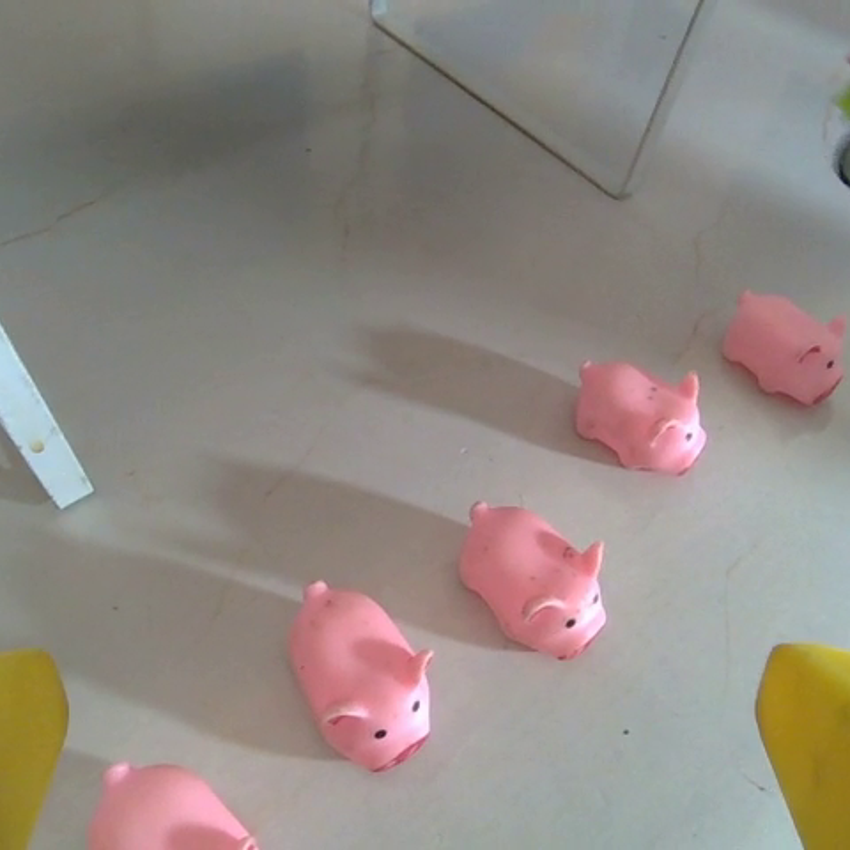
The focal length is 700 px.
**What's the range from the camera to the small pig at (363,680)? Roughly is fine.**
17 centimetres.

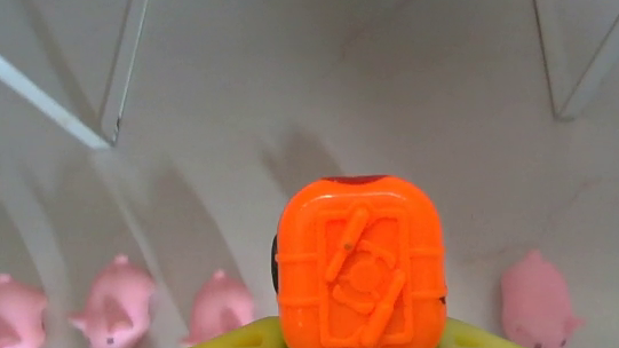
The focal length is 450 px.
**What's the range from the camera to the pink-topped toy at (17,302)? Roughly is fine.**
23 centimetres.

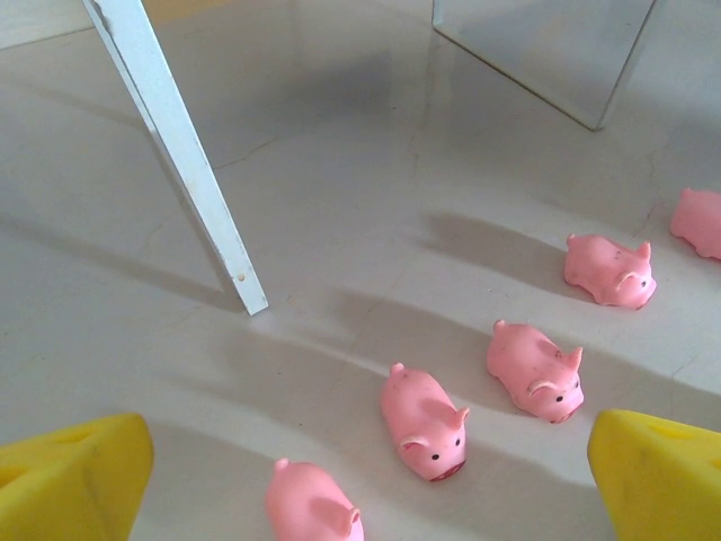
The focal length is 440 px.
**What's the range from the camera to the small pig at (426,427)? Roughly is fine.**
18 centimetres.

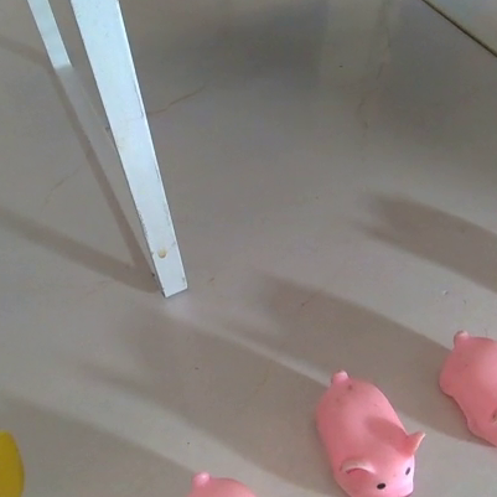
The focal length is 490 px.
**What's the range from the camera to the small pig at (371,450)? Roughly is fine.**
17 centimetres.

